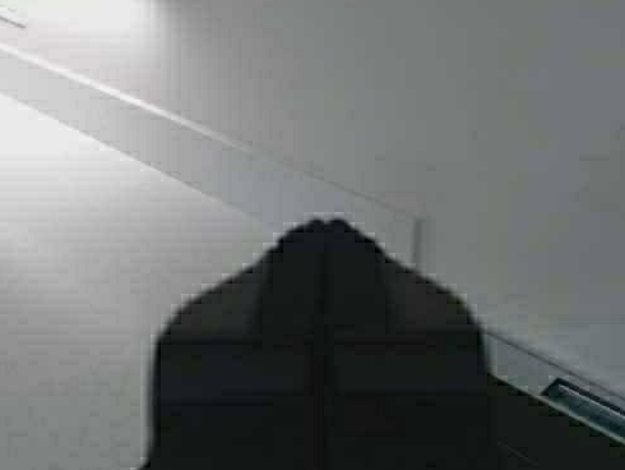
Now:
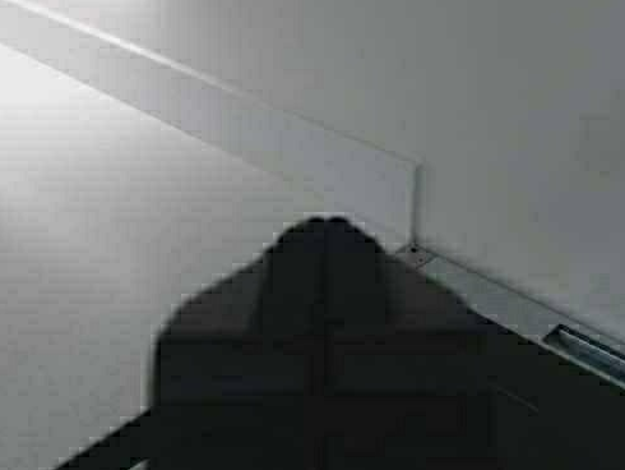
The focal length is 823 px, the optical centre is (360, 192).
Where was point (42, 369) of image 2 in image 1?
[41, 420]
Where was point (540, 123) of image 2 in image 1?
[531, 178]
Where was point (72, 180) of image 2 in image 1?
[72, 231]
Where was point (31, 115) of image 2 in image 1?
[32, 166]
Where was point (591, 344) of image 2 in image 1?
[582, 395]
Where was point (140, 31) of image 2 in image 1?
[142, 84]
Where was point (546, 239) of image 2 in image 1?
[538, 291]
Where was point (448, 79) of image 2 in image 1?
[441, 135]
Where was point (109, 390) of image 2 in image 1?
[107, 440]
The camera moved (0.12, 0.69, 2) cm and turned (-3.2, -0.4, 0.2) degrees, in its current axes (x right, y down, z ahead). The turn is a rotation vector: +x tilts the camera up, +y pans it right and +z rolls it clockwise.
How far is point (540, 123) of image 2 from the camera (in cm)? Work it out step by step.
Match in image 1: (531, 178)
Lens distortion: small
With the camera's turn undone = (531, 178) rotated by (3.2, 0.4, -0.2) degrees = (537, 131)
Parallax in y = 131 − 123 = 8 px, too small to triangulate
Depth ≈ 77.1 cm
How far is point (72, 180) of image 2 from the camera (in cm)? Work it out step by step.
Match in image 1: (72, 231)
Lens distortion: small
With the camera's turn undone = (72, 231) rotated by (3.2, 0.4, -0.2) degrees = (79, 186)
Parallax in x = 79 − 72 = 7 px, too small to triangulate
Depth ≈ 103.2 cm
